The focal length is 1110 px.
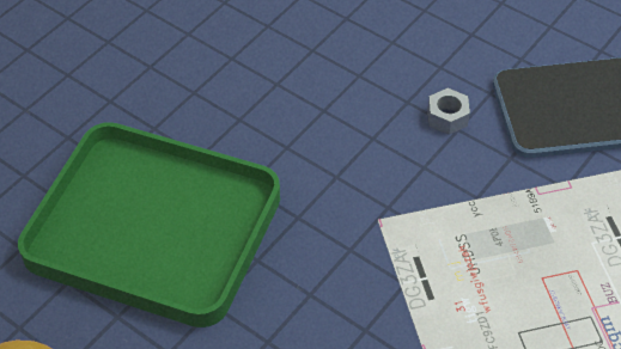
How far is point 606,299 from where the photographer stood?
657mm

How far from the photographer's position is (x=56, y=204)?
0.697m

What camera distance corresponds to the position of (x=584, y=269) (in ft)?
2.197

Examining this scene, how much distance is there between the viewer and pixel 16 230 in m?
0.689

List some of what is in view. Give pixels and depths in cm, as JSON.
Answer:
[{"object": "tray", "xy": [152, 224], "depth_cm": 68.8}, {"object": "phone", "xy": [615, 103], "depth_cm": 74.1}, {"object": "nut", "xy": [450, 103], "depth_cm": 74.5}]

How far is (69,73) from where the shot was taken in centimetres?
77.2

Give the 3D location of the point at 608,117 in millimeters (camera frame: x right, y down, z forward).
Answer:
(196, -37, 734)

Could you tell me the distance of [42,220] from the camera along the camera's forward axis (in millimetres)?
685

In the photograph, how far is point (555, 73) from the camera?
0.758 metres

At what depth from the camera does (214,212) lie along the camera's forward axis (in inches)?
27.31

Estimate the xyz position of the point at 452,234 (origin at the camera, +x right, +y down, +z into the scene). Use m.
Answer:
(0.088, 0.037, 0.686)
